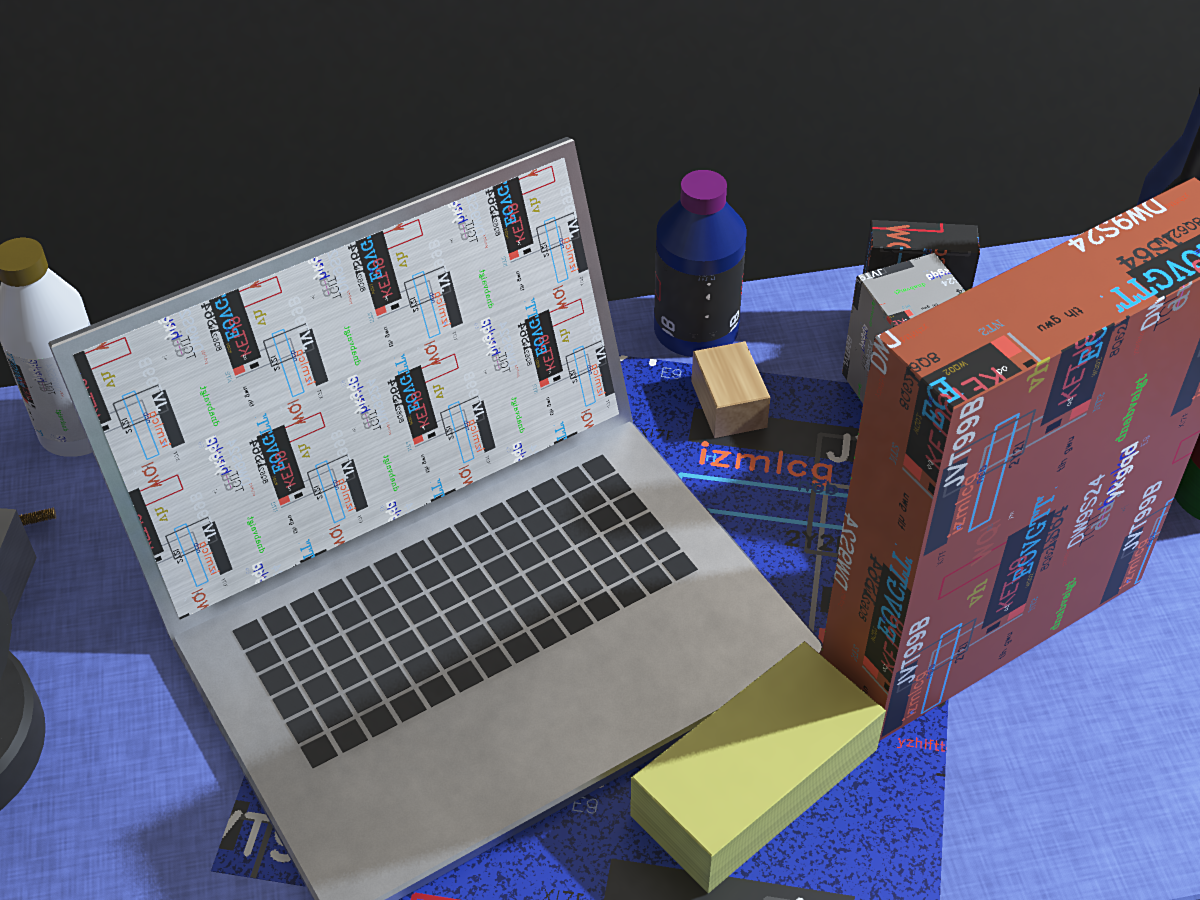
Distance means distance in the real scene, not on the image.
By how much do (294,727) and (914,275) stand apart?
1.596 ft

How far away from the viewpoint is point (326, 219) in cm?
148.7

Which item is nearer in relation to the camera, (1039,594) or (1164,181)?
(1039,594)

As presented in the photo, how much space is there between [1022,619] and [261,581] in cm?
45.5

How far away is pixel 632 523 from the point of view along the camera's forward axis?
41.74 inches

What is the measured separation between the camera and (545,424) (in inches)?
42.69

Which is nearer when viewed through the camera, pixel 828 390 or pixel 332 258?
pixel 332 258

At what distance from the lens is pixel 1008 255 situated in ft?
4.08

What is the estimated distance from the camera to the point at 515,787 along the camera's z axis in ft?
3.08

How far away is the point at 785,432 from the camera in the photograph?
1.13m

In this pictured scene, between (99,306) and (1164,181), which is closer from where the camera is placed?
(1164,181)

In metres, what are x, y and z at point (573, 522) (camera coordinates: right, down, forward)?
(-0.017, 0.046, 1.061)

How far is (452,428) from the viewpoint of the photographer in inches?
41.32

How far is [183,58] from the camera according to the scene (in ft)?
4.38

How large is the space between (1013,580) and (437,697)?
33.5 cm

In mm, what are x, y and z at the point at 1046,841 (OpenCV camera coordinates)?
(248, 217, 929)

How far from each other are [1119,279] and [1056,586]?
227 millimetres
